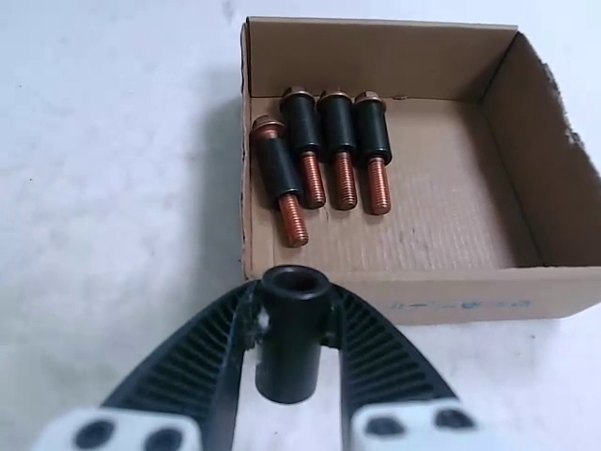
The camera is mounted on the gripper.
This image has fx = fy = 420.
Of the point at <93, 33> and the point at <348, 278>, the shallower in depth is the point at <348, 278>.
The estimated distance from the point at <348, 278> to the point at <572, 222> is 12 centimetres.
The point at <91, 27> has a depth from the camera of 28 centimetres.
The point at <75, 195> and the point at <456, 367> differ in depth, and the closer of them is the point at <456, 367>.
